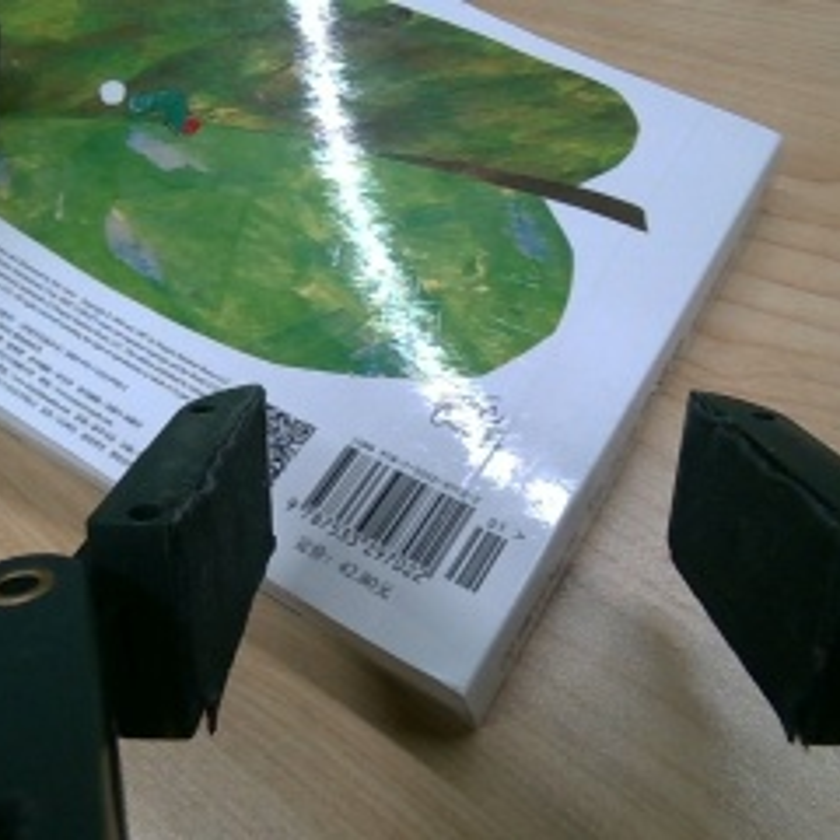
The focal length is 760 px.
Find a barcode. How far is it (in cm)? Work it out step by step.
Pixel: (369, 502)
Endpoints: (325, 472), (448, 546)
Apparent size = sqrt((448 - 325)**2 + (546 - 472)**2) = 144 px
Real size ~ 2.2 cm
Distance from the camera = focal length * real size / apparent size = 760 * 2.2 / 144 = 11.6 cm
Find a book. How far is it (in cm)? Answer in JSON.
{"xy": [348, 201], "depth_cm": 14.9}
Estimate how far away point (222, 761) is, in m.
0.113
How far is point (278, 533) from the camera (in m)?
0.103
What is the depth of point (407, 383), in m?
0.129
